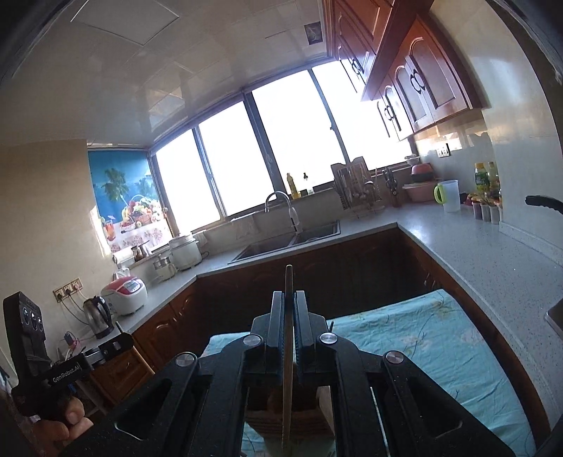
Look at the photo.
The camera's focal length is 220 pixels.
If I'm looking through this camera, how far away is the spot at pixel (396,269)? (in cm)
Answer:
117.5 centimetres from the camera.
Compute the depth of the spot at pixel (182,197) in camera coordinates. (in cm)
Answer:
Somewhere near 218.7 centimetres.
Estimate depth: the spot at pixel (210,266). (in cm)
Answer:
About 161.7 centimetres.
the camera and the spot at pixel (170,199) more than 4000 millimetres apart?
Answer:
no
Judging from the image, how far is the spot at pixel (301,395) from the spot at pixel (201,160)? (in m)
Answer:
That's roughly 2.247 metres.
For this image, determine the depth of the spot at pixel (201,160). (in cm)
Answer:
I'd estimate 202.1 centimetres.
